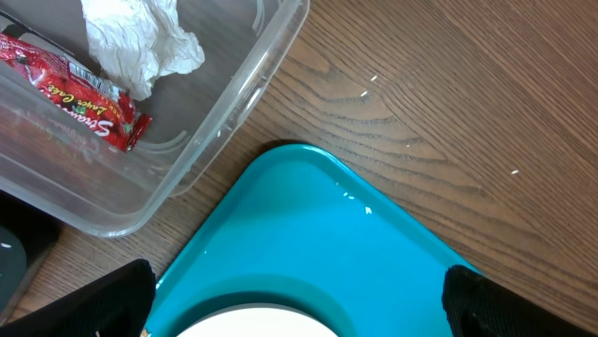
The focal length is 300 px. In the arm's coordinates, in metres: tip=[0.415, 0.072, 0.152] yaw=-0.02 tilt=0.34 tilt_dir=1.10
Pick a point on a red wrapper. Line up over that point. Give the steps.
Red wrapper: at (84, 94)
Where the gripper would land: (269, 183)
Gap right in the picture ≈ -0.118 m
Gap up in the picture ≈ 0.066 m
Picture right, in the arm's axes = (cos(yaw), sin(yaw)) = (cos(-0.02), sin(-0.02)) = (1.000, -0.020)
Picture up, in the arm's axes = (-sin(yaw), cos(yaw)) = (0.020, 1.000)
Move = gap right * picture right + gap up * picture up = -0.118 * (1.000, -0.020) + 0.066 * (0.020, 1.000) = (-0.117, 0.068) m
New position = tip + move = (0.415, 0.072) + (-0.117, 0.068) = (0.298, 0.140) m
Distance to move = sqrt((-0.117)^2 + 0.068^2) = 0.135 m
Lined up to begin with (within 0.02 m)? 0.135 >= 0.02, so no
